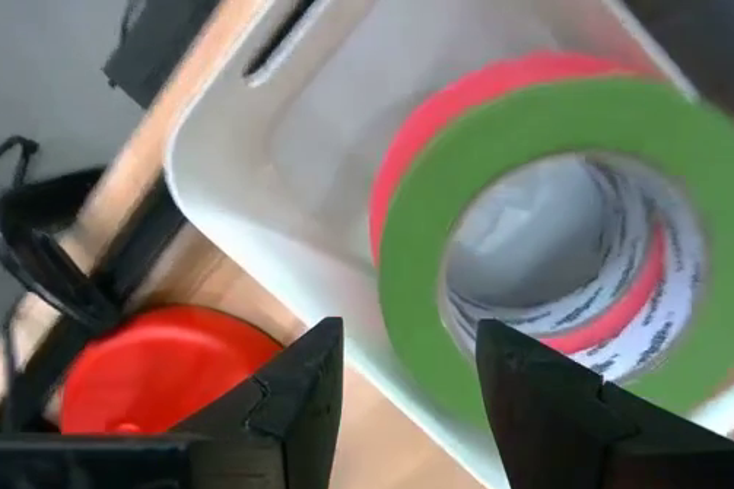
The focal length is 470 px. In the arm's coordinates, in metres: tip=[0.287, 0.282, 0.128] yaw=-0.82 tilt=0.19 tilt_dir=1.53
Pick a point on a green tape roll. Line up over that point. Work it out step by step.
Green tape roll: pixel (629, 117)
Spot straight below the gripper: (418, 295)
Offset right in the image ~ 0.058 m
Offset up in the image ~ 0.054 m
Image right, in the arm's axes = (cos(yaw), sin(yaw)) = (cos(-0.82), sin(-0.82)) = (0.682, -0.731)
Image up, in the arm's axes = (-sin(yaw), cos(yaw)) = (0.731, 0.682)
Move = offset right * image right + offset up * image up = 0.058 * (0.682, -0.731) + 0.054 * (0.731, 0.682) = (0.079, -0.006) m
Goal = tip + move = (0.287, 0.282) + (0.079, -0.006) = (0.366, 0.276) m
Length of the move = sqrt(0.079**2 + (-0.006)**2) = 0.079 m
Already lined up (within 0.02 m)? 0.079 >= 0.02, so no
